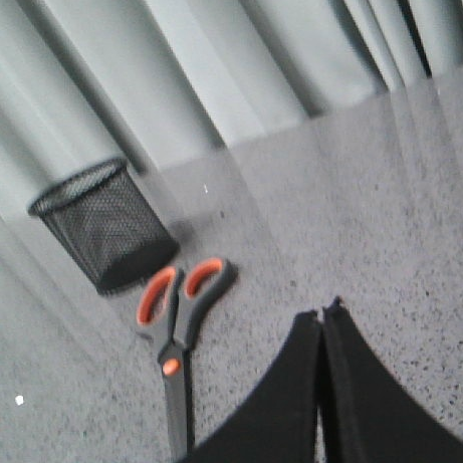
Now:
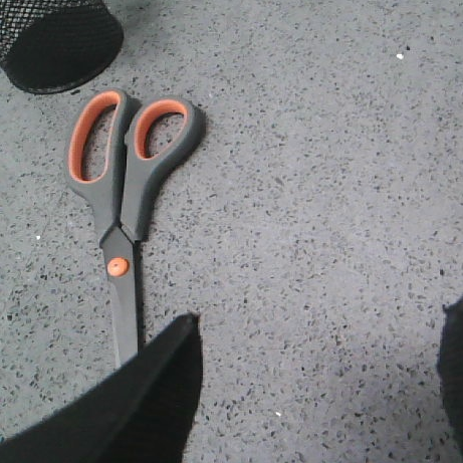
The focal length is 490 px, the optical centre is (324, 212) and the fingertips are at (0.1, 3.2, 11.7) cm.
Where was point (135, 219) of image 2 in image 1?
[185, 334]
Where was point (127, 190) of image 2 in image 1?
[178, 318]
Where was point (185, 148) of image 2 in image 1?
[222, 283]
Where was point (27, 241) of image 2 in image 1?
[103, 379]
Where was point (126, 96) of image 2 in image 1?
[178, 268]
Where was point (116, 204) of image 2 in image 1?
[170, 328]
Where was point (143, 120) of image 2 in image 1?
[190, 277]
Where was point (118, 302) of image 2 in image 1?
[171, 393]
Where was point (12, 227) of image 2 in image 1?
[92, 373]
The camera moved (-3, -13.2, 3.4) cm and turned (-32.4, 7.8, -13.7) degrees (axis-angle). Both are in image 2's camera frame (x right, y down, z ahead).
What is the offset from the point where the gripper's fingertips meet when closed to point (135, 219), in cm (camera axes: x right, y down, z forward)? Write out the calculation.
Same point in image 1: (185, 334)
Lens distortion: small
Corrected for the turn = (185, 334) rotated by (32.4, -7.8, 13.7) degrees = (108, 0)
Parallax in y = 0 - 219 = -219 px
Pixels from centre = 0 - 212 = -212 px
Depth = (focal length × move down - pixels from centre × move ahead) / parallax = (490 × (-13.2) - (-212) × 3.4) / (-219) = (-6468 - (-720.8)) / (-219) = -5747.2 / (-219) = 26.2 cm
Right of the camera = (x - centre x) × depth / focal length = (135 - 324) × 26.2 / 490 = -10.1 cm
Down from the camera = (y - centre y) × depth / focal length = (219 - 212) × 26.2 / 490 = 0.4 cm
From the fingertips = (right, down, depth) - fingertips = (-10.1, 0.4, 26.2) - (0.1, 3.2, 11.7) = (-10.2, -2.8, 14.5) cm
Between the fingers? no
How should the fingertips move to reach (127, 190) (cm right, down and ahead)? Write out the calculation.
Same point in image 1: (178, 318)
Lens distortion: small
Corrected for the turn = (178, 318) rotated by (32.4, -7.8, 13.7) degrees = (101, -21)
Parallax in y = -21 - 190 = -211 px
Pixels from centre = -21 - 212 = -233 px
Depth = (focal length × move down - pixels from centre × move ahead) / parallax = (490 × (-13.2) - (-233) × 3.4) / (-211) = (-6468 - (-792.2)) / (-211) = -5675.8 / (-211) = 26.9 cm
Right of the camera = (x - centre x) × depth / focal length = (127 - 324) × 26.9 / 490 = -10.8 cm
Down from the camera = (y - centre y) × depth / focal length = (190 - 212) × 26.9 / 490 = -1.2 cm
From the fingertips = (right, down, depth) - fingertips = (-10.8, -1.2, 26.9) - (0.1, 3.2, 11.7) = (-10.9, -4.4, 15.2) cm
Between the fingers? no
